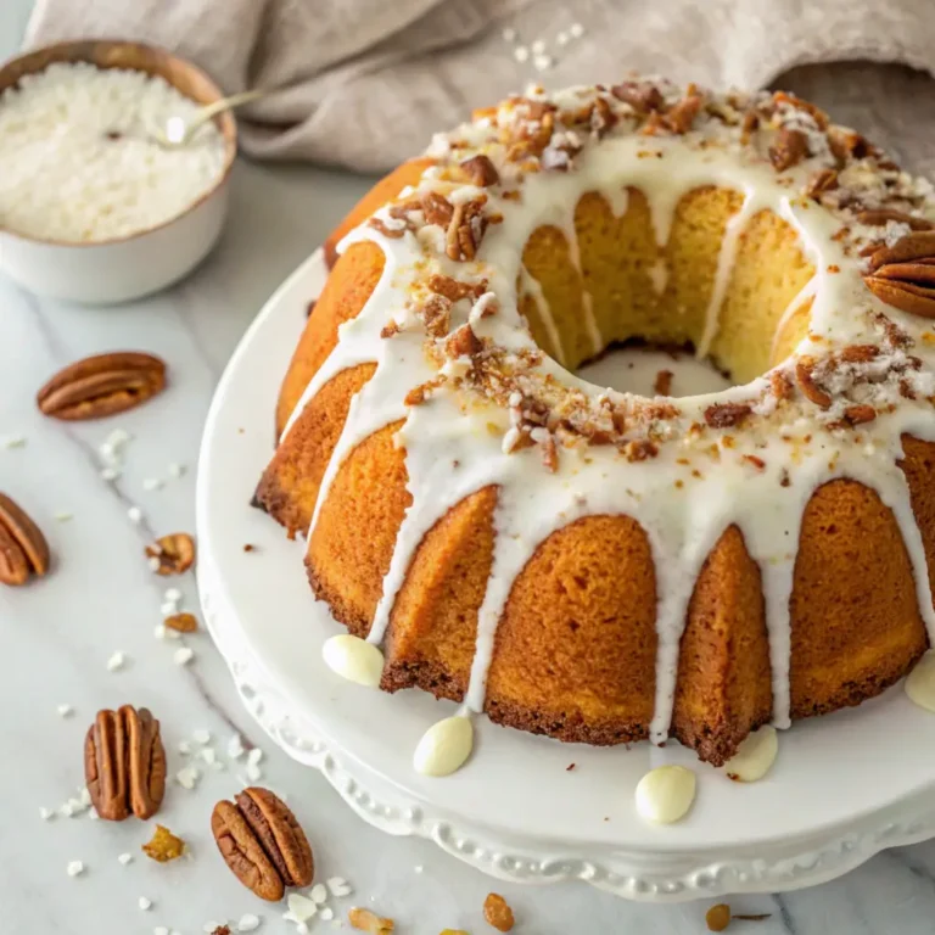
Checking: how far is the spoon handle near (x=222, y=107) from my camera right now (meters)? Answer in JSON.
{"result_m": 0.601}
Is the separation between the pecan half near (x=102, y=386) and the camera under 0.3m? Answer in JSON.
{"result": false}
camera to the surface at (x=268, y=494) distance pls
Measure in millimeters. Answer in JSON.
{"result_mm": 495}
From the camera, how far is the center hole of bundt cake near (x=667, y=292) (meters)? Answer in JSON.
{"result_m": 0.525}
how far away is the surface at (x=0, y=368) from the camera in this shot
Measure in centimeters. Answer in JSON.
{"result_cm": 59.0}
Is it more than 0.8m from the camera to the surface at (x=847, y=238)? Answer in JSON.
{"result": false}
